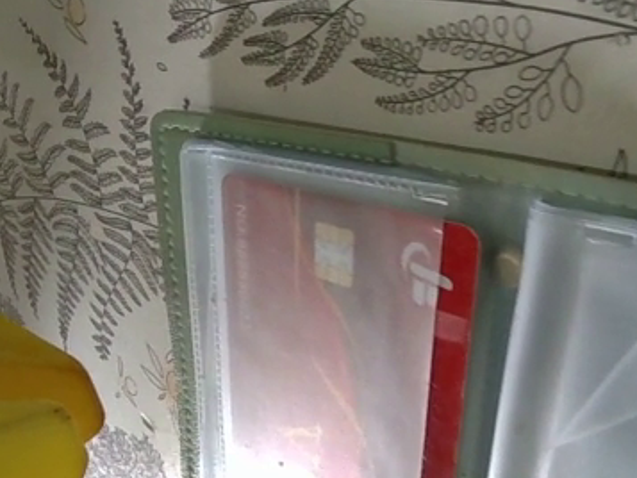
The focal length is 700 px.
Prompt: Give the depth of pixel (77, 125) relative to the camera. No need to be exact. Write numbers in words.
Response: Eighteen centimetres

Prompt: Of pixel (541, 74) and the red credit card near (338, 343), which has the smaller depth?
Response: Pixel (541, 74)

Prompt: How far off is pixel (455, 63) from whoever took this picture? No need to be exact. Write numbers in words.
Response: Eleven centimetres

